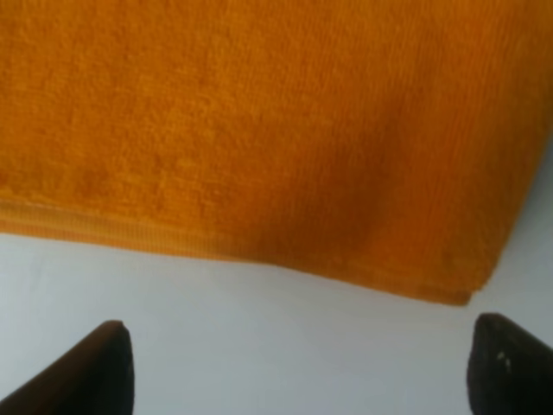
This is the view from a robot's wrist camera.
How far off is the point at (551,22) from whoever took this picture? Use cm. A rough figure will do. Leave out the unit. 14
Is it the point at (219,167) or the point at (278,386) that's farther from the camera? point at (278,386)
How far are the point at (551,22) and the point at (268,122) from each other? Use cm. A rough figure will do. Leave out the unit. 8
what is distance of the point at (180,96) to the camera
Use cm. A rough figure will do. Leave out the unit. 15
